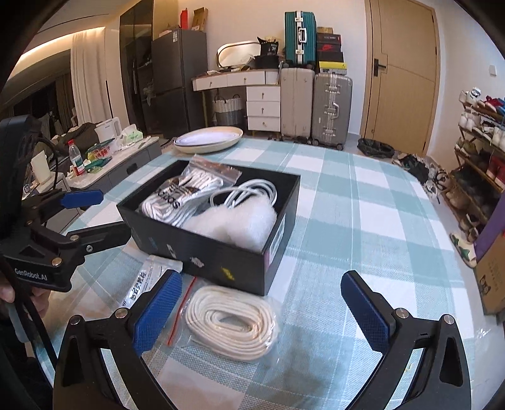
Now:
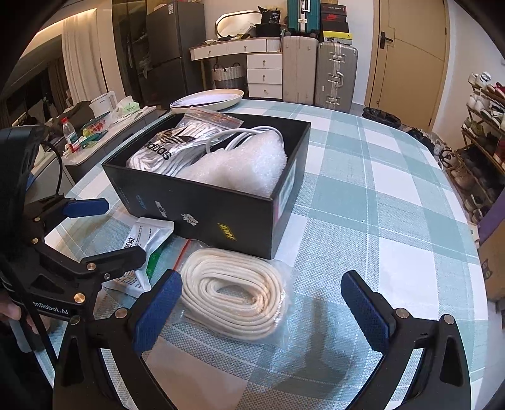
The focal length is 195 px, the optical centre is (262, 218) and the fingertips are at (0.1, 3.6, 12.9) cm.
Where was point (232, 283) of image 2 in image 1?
[231, 314]
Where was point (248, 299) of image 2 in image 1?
[245, 327]
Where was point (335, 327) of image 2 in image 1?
[319, 350]
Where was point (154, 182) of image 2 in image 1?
[165, 229]
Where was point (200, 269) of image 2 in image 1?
[205, 302]
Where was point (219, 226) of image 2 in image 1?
[222, 269]
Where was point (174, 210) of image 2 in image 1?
[183, 253]
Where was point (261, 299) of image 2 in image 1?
[255, 327]
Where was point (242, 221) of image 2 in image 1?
[240, 267]
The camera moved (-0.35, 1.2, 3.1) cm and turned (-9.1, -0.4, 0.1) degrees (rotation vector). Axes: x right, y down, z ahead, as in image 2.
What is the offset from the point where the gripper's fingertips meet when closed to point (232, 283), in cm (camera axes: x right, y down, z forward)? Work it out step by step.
Match in image 1: (231, 314)
Lens distortion: small
Corrected for the turn = (231, 314) rotated by (9.1, 0.4, -0.1) degrees = (234, 278)
Parallax in y = 278 - 283 = -5 px, too small to triangulate
Estimated depth ≈ 12.4 cm
Right of the camera ≈ -2.0 cm
Down from the camera ≈ 4.3 cm
Offset = (right, down, depth) - fingertips = (-2.0, 4.3, 12.4) - (0.1, 3.6, 12.9) = (-2.1, 0.7, -0.5) cm
Between the fingers? maybe
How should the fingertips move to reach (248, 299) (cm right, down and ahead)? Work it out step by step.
Match in image 1: (245, 327)
Lens distortion: too large to triangulate
Estimated depth ≈ 11.8 cm
Right of the camera ≈ -0.9 cm
Down from the camera ≈ 5.2 cm
Offset = (right, down, depth) - fingertips = (-0.9, 5.2, 11.8) - (0.1, 3.6, 12.9) = (-1.0, 1.6, -1.1) cm
Between the fingers? maybe
